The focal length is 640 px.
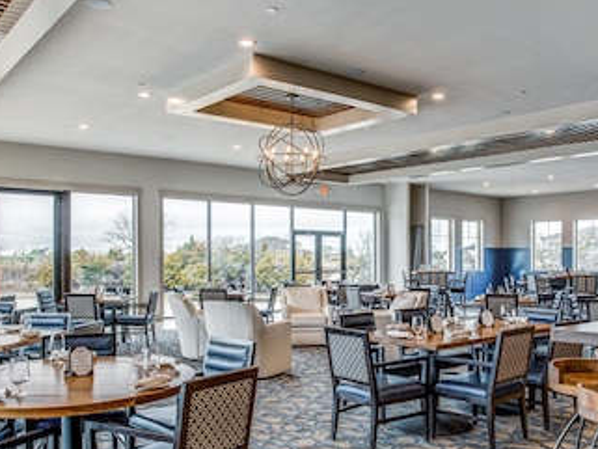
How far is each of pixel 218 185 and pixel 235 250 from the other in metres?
1.53

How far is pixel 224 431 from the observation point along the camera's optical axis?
2983 mm

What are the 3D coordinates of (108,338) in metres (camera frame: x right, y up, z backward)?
(-1.32, -0.80, -4.54)

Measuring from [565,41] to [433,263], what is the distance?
12957 millimetres

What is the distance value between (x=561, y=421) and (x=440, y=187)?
13.3 m

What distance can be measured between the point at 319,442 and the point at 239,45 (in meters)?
3.61

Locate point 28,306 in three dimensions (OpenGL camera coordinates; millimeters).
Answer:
(-4915, -1522, -12013)

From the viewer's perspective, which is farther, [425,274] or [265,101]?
[425,274]

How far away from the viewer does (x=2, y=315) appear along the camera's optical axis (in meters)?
7.36

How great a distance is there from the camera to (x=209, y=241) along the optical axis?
1398 cm

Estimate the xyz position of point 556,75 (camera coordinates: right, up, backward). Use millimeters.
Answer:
(2828, 1631, -6905)

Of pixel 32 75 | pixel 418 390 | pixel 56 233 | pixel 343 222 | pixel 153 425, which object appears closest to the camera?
pixel 153 425

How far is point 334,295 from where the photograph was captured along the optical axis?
39.0 feet

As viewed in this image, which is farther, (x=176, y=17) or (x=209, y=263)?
(x=209, y=263)

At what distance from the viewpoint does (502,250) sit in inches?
810

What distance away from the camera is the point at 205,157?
12902mm

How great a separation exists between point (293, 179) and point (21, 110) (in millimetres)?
3979

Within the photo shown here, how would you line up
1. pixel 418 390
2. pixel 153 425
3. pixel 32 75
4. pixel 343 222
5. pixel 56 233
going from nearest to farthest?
pixel 153 425 < pixel 418 390 < pixel 32 75 < pixel 56 233 < pixel 343 222

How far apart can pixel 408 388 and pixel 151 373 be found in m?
2.18

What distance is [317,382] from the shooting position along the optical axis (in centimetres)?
710

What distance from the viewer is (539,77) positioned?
23.0 ft

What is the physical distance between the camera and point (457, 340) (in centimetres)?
490

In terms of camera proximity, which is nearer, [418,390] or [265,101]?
[418,390]
